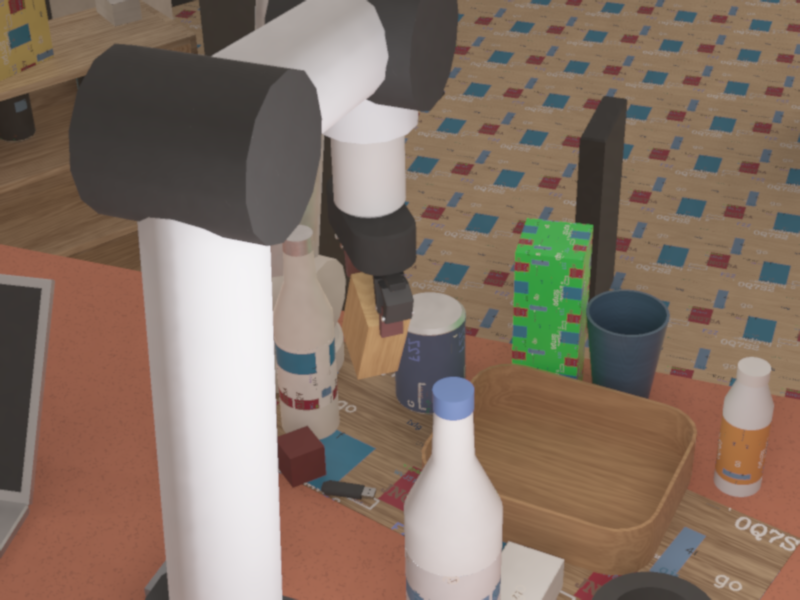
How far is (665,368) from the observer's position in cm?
299.5

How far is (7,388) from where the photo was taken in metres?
1.35

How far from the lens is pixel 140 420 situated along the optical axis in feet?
4.82

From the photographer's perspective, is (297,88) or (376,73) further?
(376,73)

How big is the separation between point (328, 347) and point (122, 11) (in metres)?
1.31

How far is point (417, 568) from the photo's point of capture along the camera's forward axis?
1.08 meters

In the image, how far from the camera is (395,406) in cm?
147.8

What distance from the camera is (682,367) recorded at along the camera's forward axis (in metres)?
3.00

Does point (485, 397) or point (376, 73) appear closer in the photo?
point (376, 73)

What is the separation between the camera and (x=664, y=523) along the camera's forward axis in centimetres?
129.6

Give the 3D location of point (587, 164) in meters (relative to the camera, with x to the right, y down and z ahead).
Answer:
(0.387, -0.280, 2.893)

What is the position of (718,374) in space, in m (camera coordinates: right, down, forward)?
(0.676, 0.158, 2.974)

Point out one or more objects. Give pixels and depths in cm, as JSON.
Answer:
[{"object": "plug", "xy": [348, 490], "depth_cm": 135.9}]

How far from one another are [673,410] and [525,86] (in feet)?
9.39

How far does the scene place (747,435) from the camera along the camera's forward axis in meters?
1.31

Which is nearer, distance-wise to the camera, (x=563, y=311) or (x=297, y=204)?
(x=297, y=204)

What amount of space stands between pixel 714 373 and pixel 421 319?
5.559 ft

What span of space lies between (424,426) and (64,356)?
423 millimetres
